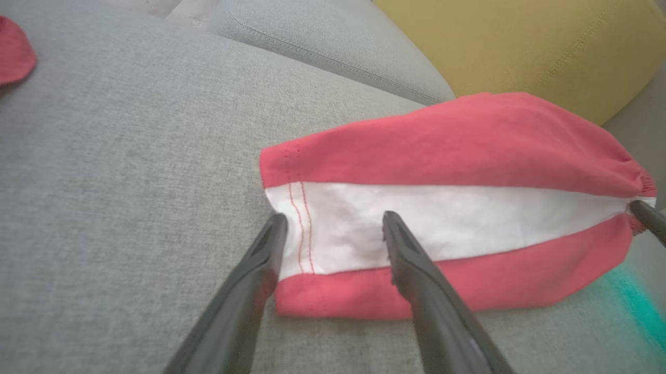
(1) The spot at pixel (189,116) from the spot at pixel (67,326), distance? I need it in inches. Round it. Say it as you would aloud.
Solution: Four inches
(2) Quick one: depth of the spot at pixel (380,307)? I need it in inches. Round it. Say it as you would aloud.
Solution: Four inches
(3) Depth estimate for the spot at pixel (270,109), please. I need it in inches. Round it. Say it as you would aloud.
Solution: Seven inches
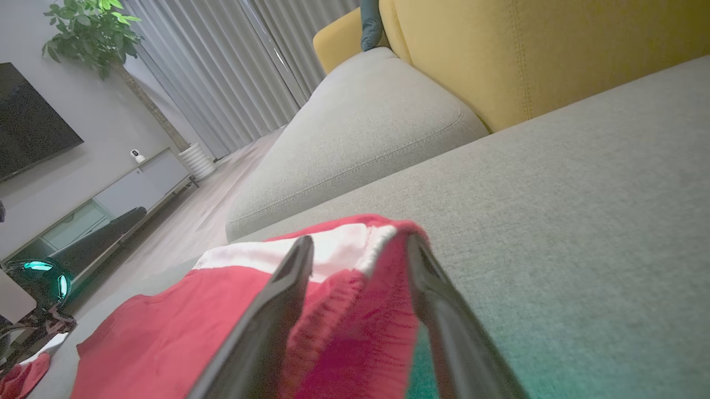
(4) The spot at pixel (537,179) from the spot at pixel (430,197), distance? I need it in inches. Round it. Say it as you would aloud.
Solution: Three inches
(5) Quick one: depth of the spot at pixel (643,25)? I need it in inches. Round it. Say it as you would aloud.
Solution: Eleven inches
(6) Depth estimate for the spot at pixel (431,182), please. I need it in inches. Round it. Say it as you would aloud.
Solution: Ten inches
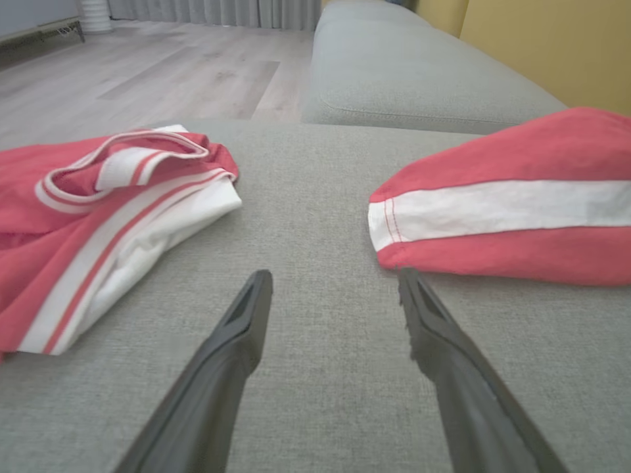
(7) The spot at pixel (592,235) from the spot at pixel (628,42), distance? I need it in inches. Round it. Say it as you would aloud.
Solution: Twenty-six inches
(8) Quick one: depth of the spot at pixel (263,44)? I need it in inches. Round it. Say it as you would aloud.
Solution: One hundred five inches
(9) Depth estimate for the spot at pixel (592,235), please. I need it in inches. Round it. Say it as you would aloud.
Solution: Seven inches
